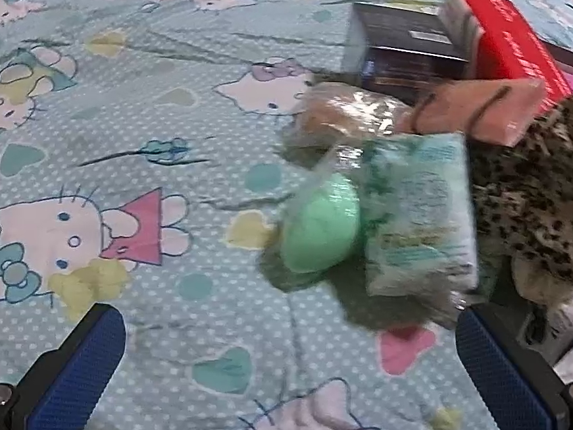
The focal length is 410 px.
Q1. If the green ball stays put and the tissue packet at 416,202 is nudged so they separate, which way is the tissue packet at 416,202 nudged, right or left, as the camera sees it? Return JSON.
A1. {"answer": "right"}

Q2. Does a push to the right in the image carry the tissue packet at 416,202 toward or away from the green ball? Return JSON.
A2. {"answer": "away from"}

